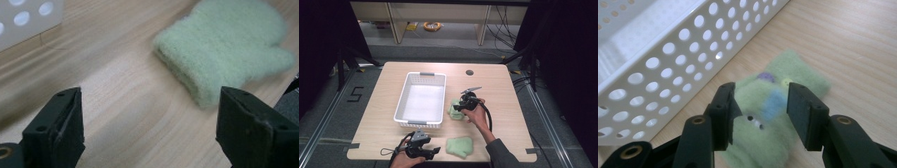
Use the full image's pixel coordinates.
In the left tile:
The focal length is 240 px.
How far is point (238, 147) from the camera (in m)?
0.081
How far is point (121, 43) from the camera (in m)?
0.167
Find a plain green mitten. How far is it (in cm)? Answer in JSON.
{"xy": [224, 53], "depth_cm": 17.3}
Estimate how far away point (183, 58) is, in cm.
16.1
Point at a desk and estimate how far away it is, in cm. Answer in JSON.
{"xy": [129, 103], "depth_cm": 14.6}
